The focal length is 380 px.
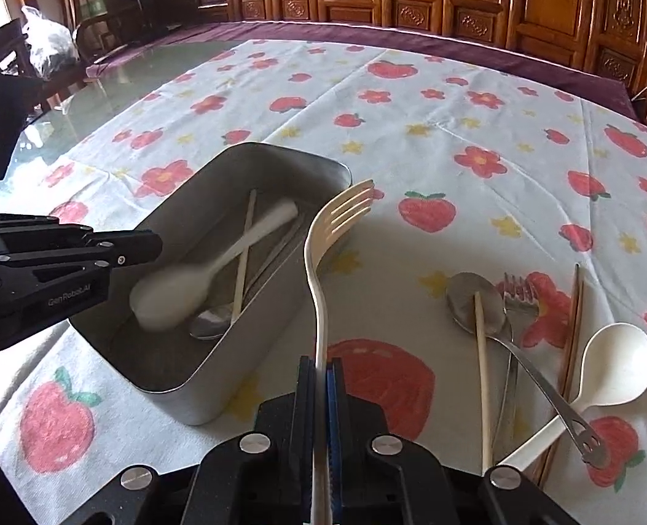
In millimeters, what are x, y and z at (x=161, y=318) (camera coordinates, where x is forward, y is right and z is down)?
(242, -111, 38)

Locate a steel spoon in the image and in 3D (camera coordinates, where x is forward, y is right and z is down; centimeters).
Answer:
[461, 293], at (25.1, 9.6, 2.1)

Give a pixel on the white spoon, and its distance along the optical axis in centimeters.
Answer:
(199, 280), 27.4 centimeters

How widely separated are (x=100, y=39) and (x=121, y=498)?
192.3 centimetres

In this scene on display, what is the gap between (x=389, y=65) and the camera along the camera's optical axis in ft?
1.813

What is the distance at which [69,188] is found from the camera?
0.405 meters

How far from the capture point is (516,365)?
0.214 meters

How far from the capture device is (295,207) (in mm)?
311

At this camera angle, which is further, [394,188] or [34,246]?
[394,188]

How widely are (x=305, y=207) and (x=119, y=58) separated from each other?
1.474 m

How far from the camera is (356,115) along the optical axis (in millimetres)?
436

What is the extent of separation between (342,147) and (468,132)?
151 mm

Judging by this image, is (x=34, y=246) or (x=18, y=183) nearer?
(x=34, y=246)

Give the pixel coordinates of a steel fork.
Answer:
[522, 299]

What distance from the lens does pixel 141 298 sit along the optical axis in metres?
0.253

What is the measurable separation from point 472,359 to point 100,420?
0.251m

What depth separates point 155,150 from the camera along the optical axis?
43.1 cm

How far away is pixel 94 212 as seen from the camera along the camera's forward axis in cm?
36.1

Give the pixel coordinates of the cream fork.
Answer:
(321, 320)

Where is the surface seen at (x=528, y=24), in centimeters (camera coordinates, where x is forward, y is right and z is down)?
(88.0, 63.6, -74.8)

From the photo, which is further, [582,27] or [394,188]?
[582,27]
